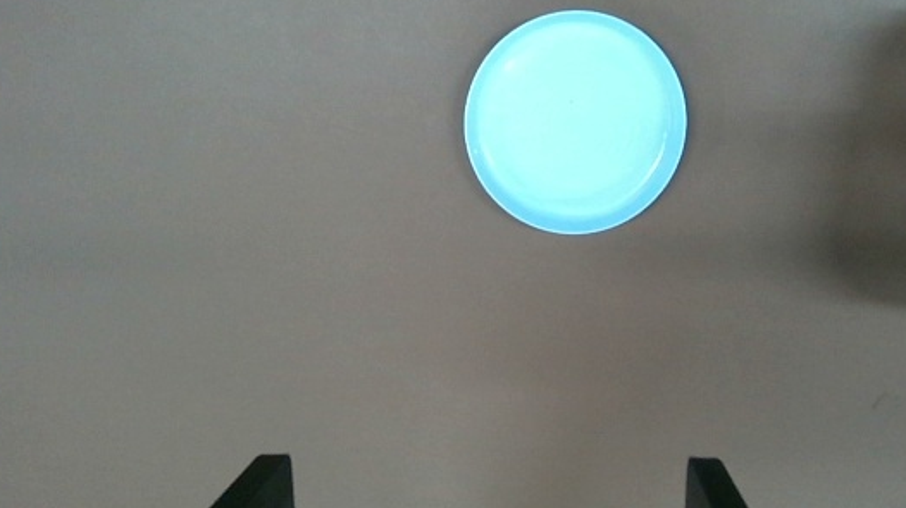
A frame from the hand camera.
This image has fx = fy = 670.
Give me the width of the blue plate at pixel column 577, row 107, please. No need to be exact.

I'd estimate 18 cm.

